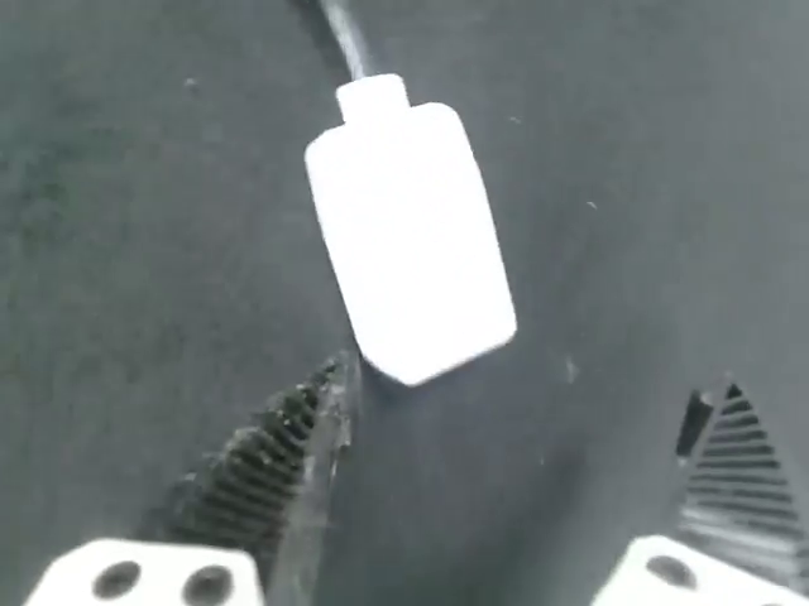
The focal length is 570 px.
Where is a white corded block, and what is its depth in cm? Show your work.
Location: (410, 239)
Edge pixels: (315, 208), (475, 161)
Span in the image = sqrt((475 - 315)^2 + (208 - 161)^2) = 167 px
Real span: about 3.8 cm
Depth = focal length * real span / span in the image = 570 * 3.8 / 167 = 13.0 cm
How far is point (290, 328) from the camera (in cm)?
11.9
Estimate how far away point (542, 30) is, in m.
0.136
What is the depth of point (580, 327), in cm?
15.9
